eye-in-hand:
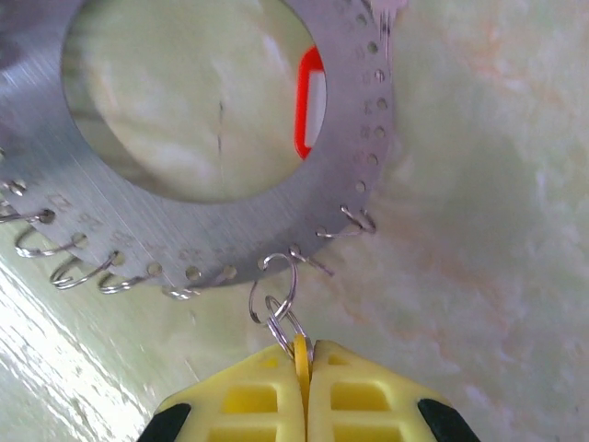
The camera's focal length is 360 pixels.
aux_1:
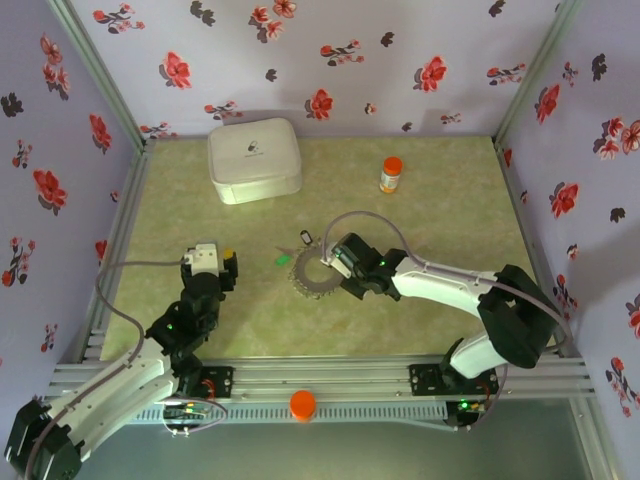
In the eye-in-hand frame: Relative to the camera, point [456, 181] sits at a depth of 16.3 centimetres.
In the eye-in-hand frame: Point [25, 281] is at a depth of 11.6 centimetres.
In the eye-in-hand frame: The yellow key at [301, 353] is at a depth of 8.1 centimetres.
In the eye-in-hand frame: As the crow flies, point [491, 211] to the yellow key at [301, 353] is 13.2 centimetres.
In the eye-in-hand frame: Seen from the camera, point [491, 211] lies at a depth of 16.9 centimetres.
